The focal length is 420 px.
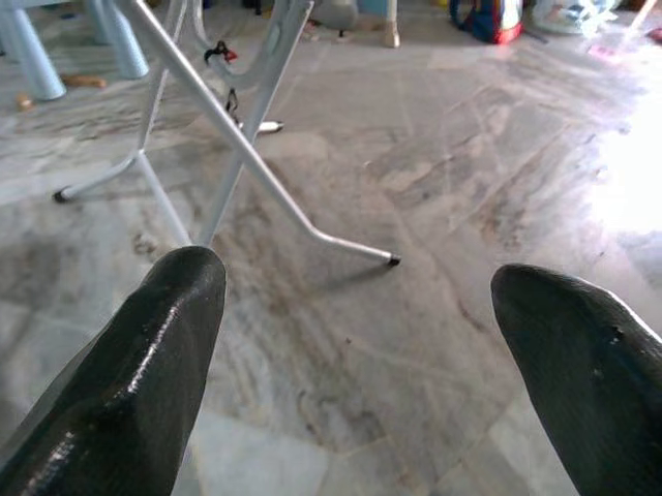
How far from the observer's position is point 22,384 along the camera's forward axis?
76.5 centimetres

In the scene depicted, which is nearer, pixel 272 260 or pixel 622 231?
pixel 272 260

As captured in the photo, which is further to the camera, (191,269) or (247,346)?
(247,346)

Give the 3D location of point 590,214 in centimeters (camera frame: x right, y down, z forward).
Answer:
(72.3, -10.0, 118.9)

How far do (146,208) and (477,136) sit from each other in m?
1.013

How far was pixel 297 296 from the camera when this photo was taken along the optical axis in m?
0.918

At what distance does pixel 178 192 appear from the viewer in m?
1.062

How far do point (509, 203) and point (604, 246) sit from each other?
267 millimetres

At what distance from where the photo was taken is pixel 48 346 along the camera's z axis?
2.646 ft

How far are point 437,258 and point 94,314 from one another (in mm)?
764

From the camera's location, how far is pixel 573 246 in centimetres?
110.4

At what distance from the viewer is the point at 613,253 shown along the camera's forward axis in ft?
3.625

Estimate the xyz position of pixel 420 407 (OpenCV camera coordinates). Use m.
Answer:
(0.162, 0.302, 0.801)

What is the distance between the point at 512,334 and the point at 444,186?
1143 millimetres

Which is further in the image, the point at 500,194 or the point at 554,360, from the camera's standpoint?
the point at 500,194

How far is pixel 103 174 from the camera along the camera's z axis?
39.63 inches

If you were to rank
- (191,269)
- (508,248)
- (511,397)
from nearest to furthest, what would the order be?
(191,269), (511,397), (508,248)

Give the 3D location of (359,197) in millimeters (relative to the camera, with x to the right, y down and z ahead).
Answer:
(64, -138, 1124)

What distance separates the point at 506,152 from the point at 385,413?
92.9 centimetres

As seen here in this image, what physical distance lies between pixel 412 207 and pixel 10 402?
951 mm

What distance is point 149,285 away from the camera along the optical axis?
7.7cm

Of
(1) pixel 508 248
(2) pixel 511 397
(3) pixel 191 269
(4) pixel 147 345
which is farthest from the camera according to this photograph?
(1) pixel 508 248

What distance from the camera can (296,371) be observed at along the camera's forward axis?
2.683 feet
